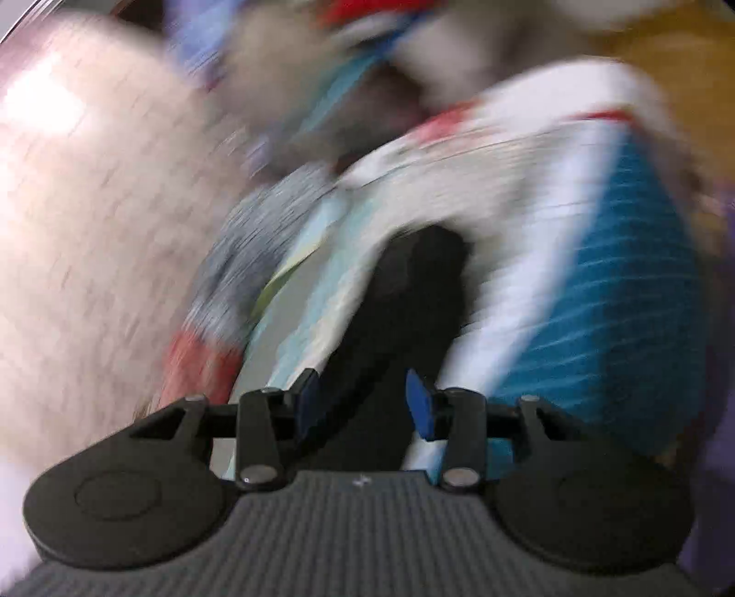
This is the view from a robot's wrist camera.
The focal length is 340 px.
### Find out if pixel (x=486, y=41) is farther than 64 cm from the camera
No

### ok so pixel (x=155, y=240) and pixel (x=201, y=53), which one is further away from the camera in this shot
Pixel (x=155, y=240)

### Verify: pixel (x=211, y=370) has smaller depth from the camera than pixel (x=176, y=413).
No

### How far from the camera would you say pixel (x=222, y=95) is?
About 93.4 cm

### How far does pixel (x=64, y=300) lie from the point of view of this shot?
About 109.0 cm

